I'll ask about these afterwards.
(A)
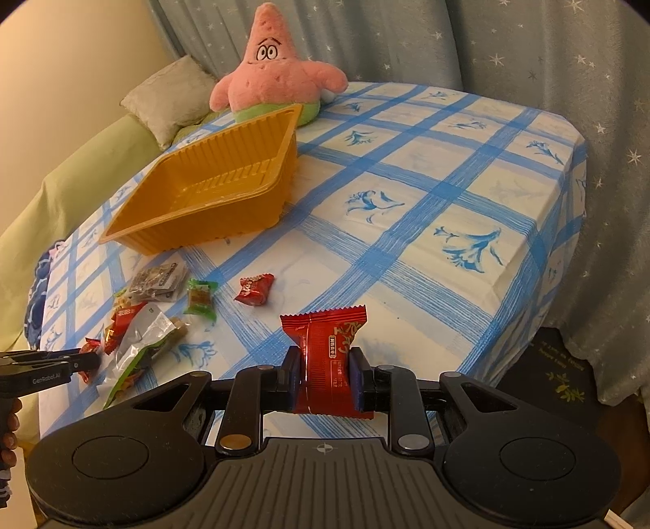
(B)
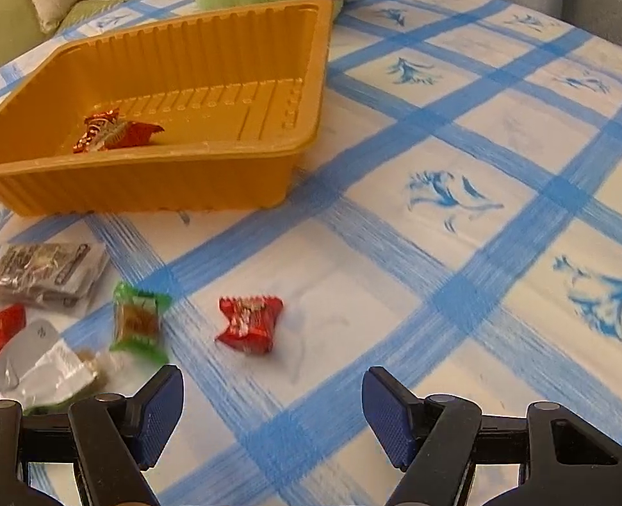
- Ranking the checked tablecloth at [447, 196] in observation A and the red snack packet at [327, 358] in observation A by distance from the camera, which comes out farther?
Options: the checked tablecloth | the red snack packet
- the checked tablecloth
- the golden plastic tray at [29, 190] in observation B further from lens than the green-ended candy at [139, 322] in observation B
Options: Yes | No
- Yes
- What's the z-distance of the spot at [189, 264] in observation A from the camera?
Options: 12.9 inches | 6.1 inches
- 12.9 inches
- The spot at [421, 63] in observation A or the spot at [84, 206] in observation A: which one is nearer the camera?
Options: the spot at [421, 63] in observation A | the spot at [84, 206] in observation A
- the spot at [421, 63] in observation A
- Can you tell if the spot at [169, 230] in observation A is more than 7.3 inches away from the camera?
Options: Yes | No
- Yes
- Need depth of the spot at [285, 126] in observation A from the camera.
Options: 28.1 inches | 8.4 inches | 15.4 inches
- 15.4 inches
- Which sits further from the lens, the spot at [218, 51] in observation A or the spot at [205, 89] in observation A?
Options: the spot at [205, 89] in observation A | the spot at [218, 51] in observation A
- the spot at [205, 89] in observation A
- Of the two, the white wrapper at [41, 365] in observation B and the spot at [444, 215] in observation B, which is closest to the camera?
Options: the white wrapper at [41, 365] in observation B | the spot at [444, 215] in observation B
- the white wrapper at [41, 365] in observation B
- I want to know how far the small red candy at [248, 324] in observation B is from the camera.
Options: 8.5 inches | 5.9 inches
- 8.5 inches
